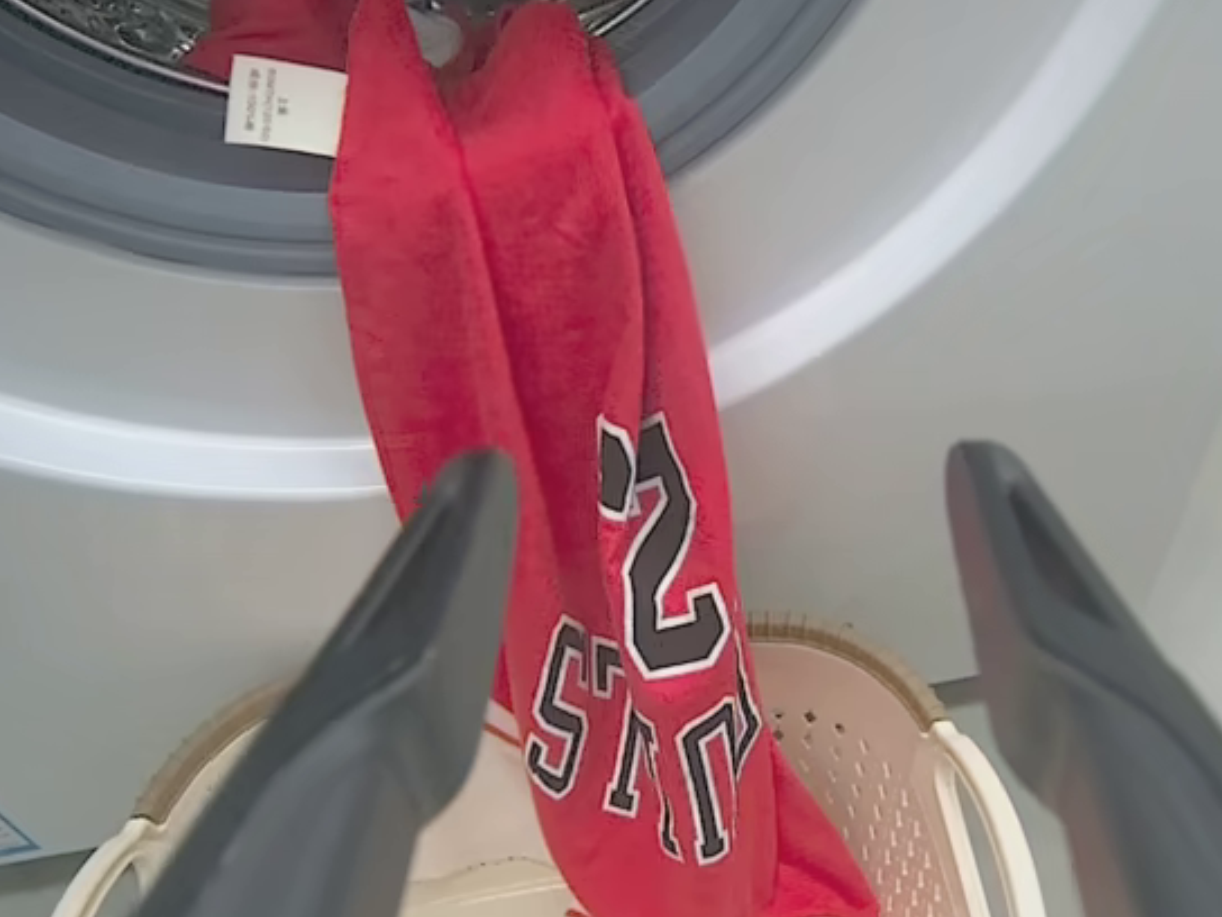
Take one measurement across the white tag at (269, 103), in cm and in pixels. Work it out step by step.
Physical size ≈ 3.1 cm
Edges: (228, 98), (341, 114)
Apparent size = √((341 − 228)² + (114 − 98)²) = 114 px
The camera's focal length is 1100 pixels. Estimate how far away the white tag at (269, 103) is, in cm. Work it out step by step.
Distance from the camera = focal length × physical size / apparent size = 1100 × 3.1 / 114 = 29.9 cm
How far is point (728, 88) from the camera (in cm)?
30.3
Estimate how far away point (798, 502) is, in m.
0.40
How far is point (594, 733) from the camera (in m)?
0.35
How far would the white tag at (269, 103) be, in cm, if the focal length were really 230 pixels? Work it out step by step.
Distance from the camera = focal length × physical size / apparent size = 230 × 3.1 / 114 = 6.3 cm
